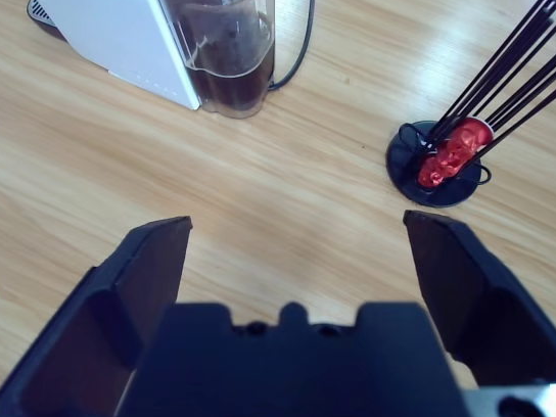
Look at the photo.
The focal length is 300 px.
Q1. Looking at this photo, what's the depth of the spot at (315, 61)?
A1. 0.408 m

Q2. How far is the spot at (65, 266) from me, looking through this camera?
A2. 0.323 m

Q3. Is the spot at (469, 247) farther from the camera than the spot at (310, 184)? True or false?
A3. false

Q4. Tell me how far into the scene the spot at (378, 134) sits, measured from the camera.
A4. 0.375 m

